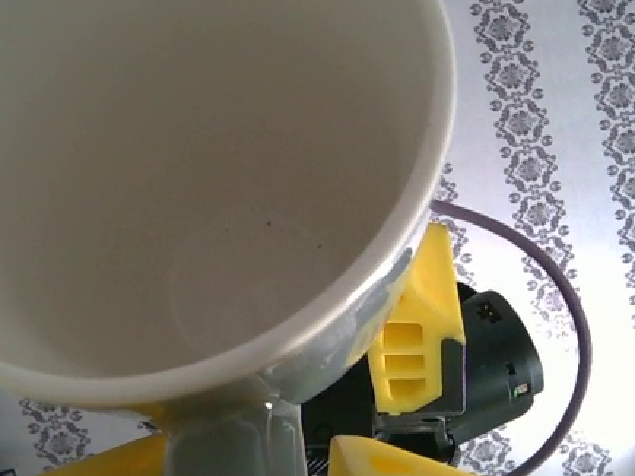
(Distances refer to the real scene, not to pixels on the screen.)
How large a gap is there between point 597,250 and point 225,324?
2.538 ft

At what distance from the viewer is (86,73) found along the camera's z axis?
115 mm

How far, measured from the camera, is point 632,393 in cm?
83.1

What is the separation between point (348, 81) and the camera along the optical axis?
0.362ft

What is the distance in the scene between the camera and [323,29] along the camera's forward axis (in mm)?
107

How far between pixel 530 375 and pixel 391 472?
230 millimetres

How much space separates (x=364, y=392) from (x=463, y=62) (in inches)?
23.89

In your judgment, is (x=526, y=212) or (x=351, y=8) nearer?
(x=351, y=8)

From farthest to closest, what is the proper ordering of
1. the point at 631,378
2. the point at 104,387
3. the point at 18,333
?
the point at 631,378 → the point at 18,333 → the point at 104,387

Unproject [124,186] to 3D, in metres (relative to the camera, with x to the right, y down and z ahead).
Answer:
(-0.044, -0.012, 0.127)

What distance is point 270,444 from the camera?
77 millimetres

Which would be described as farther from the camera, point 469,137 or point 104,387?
point 469,137

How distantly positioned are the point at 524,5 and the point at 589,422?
56.1cm

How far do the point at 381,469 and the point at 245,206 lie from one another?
0.074 m

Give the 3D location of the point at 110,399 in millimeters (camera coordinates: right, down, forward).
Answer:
(-22, 17, 59)

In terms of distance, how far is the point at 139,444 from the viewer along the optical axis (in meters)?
0.082

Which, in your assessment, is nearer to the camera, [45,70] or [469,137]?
[45,70]

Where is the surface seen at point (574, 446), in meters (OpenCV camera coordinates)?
(0.354, 0.288, 0.823)

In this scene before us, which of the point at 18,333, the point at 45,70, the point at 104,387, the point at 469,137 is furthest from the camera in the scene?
the point at 469,137

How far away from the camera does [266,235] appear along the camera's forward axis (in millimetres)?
135

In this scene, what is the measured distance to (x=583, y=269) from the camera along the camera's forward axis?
31.34 inches

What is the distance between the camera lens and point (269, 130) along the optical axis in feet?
0.416

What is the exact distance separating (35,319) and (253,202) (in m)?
0.056
